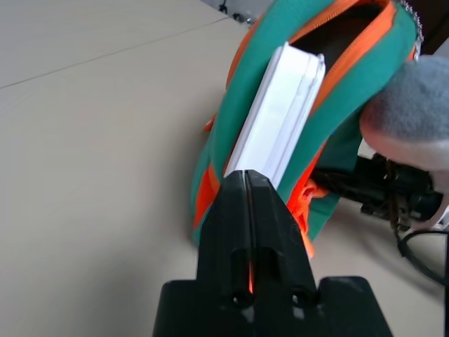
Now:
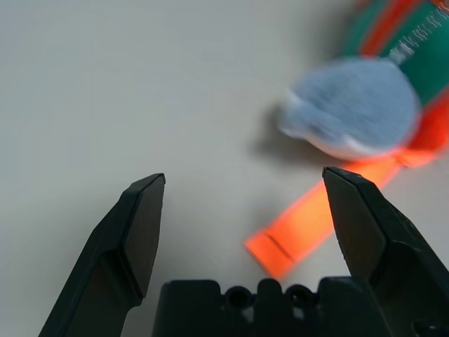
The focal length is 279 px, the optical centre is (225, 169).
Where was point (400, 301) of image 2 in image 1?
on the gripper
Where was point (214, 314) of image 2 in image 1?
on the gripper
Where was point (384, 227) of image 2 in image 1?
on the gripper
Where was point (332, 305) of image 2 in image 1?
on the gripper
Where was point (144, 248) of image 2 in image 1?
on the gripper
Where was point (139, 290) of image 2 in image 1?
on the gripper
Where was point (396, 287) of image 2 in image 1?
on the gripper
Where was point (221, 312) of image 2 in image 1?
on the gripper
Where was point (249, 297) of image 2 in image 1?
on the gripper
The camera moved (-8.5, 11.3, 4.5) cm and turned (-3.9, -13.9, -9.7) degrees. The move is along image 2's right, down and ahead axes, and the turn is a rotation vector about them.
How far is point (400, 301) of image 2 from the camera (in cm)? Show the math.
Match in image 1: it moves with the camera, so can't triangulate
Estimated depth ≈ 7.4 cm
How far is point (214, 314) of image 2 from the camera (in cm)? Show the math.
Match in image 1: it moves with the camera, so can't triangulate
Estimated depth ≈ 6.0 cm
